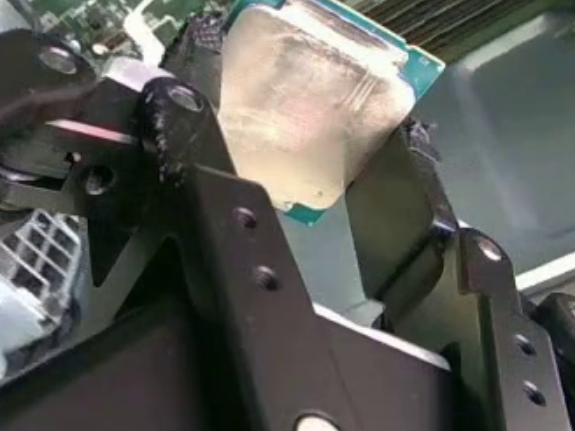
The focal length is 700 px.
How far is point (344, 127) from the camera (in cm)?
14.9
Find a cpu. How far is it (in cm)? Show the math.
Position in the image: (307, 91)
Endpoints: (221, 42), (377, 146)
Span in pixels = sqrt((377 - 221)**2 + (146 - 42)**2) = 187 px
True span ~ 4.1 cm
Depth = focal length * true span / span in pixels = 700 * 4.1 / 187 = 15.3 cm
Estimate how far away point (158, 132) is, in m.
0.103
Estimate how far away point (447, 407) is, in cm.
8.5
